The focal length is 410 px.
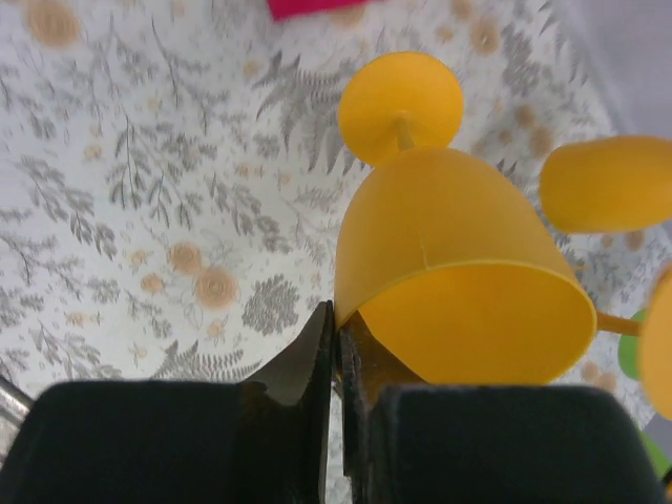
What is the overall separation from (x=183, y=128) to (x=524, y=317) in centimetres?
33.9

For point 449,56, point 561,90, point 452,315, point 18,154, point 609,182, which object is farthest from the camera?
point 561,90

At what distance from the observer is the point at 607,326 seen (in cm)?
22.6

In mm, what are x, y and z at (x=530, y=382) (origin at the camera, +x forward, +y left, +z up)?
(149, -70, -46)

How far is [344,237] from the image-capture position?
0.495 feet

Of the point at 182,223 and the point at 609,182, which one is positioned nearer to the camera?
the point at 609,182

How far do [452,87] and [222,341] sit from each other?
12.22 inches

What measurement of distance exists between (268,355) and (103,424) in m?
0.406

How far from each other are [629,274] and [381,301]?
57.3cm

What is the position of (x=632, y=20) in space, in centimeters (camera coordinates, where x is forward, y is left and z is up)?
(47.8, -34.4, 27.8)

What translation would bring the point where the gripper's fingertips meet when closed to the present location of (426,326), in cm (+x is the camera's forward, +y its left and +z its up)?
(2.9, -3.9, -1.2)

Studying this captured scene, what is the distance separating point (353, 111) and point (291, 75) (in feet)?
0.659

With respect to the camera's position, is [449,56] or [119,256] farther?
[449,56]

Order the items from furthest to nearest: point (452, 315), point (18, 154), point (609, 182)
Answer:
point (18, 154)
point (609, 182)
point (452, 315)

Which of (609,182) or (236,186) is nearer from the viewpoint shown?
(609,182)

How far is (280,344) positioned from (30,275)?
0.232 m

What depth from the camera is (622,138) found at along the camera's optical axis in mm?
320

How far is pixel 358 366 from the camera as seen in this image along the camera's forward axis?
86 millimetres

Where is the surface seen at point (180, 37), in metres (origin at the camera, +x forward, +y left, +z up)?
(0.370, 0.145, 0.200)

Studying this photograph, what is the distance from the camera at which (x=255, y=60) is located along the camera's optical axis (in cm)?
39.4

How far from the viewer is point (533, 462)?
0.030 meters

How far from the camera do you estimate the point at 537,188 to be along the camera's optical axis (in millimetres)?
518

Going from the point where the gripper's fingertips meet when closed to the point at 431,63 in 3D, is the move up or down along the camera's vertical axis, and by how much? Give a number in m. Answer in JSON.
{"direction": "up", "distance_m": 0.123}

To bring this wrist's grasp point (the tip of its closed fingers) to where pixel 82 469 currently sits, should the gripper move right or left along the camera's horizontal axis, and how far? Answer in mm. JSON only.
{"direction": "left", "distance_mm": 18}

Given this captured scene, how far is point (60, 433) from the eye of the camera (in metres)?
0.031

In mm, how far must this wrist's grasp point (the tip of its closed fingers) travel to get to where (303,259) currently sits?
281

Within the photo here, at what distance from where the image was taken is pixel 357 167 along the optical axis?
17.21 inches
